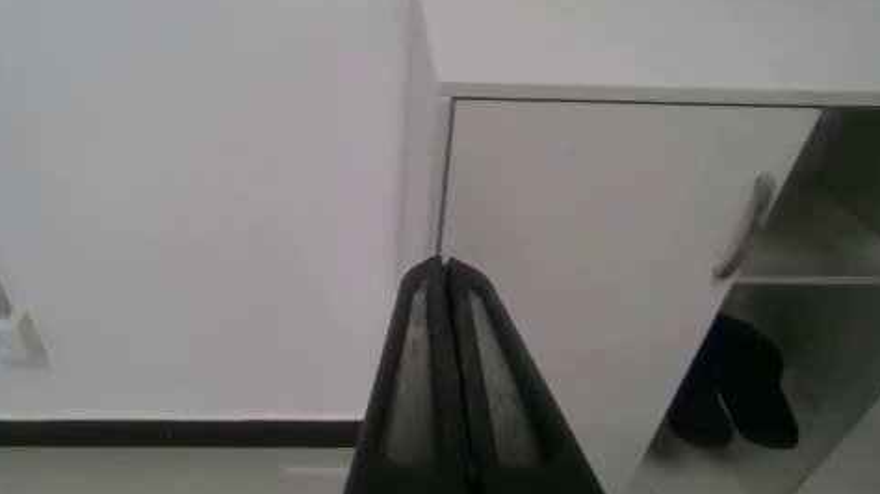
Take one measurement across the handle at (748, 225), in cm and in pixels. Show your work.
Actual size: about 10.1 cm
Opposite edges: (724, 279), (771, 176)
Size in the image = sqrt((771 - 724)^2 + (279 - 176)^2) = 113 px
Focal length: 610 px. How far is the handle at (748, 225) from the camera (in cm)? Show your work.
Distance = focal length * actual size / size in the image = 610 * 10.1 / 113 = 54.5 cm
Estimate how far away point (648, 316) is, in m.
0.59
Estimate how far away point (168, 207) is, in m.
0.86
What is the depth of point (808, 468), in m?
0.83
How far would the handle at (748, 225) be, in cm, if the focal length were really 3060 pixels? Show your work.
Distance = focal length * actual size / size in the image = 3060 * 10.1 / 113 = 273.5 cm
